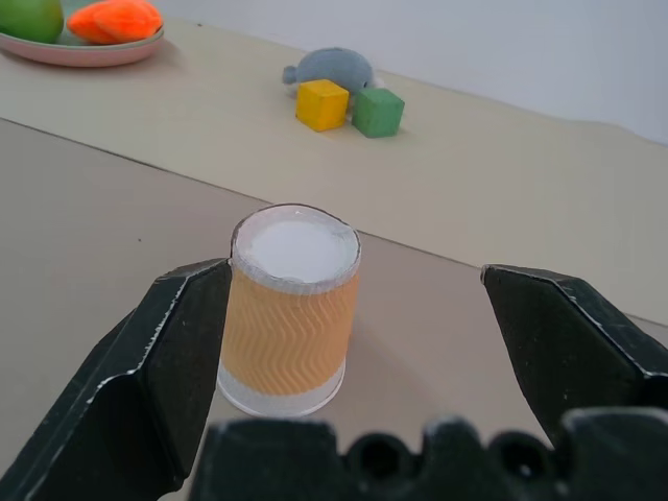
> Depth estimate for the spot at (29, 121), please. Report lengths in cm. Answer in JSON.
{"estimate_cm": 39}
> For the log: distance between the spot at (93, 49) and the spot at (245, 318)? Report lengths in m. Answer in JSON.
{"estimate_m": 0.44}
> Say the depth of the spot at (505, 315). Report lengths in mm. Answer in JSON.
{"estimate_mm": 92}
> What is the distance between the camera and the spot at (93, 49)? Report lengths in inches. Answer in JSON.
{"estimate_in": 18}
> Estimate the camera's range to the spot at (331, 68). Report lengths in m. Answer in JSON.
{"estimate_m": 0.50}
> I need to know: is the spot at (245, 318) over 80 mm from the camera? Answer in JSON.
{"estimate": true}
